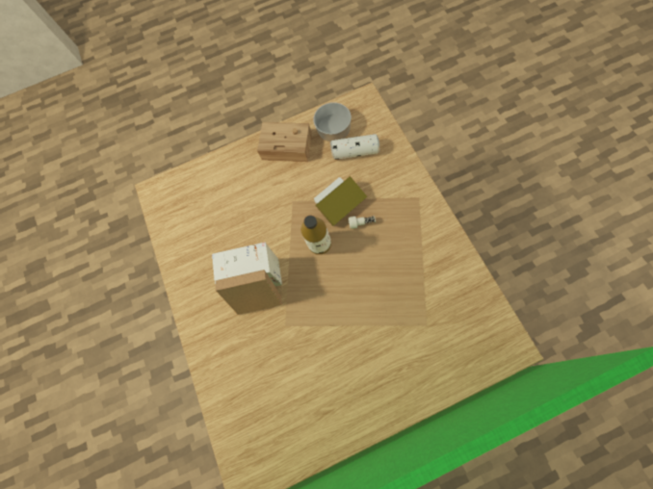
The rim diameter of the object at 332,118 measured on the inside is 10.3 centimetres.
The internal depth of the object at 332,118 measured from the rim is 4.3 centimetres.
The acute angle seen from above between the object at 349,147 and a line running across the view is 6°.
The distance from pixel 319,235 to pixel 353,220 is 13.6 centimetres.
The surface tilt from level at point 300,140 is 1°.
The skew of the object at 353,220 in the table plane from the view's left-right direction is 8°.
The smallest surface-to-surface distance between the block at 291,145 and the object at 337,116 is 1.3 centimetres.
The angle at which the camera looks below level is 69°.
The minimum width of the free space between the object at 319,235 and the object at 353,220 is 5.9 centimetres.
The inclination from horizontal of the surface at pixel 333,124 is 0°.
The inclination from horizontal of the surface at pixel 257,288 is 78°.
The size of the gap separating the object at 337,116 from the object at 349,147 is 1.3 centimetres.
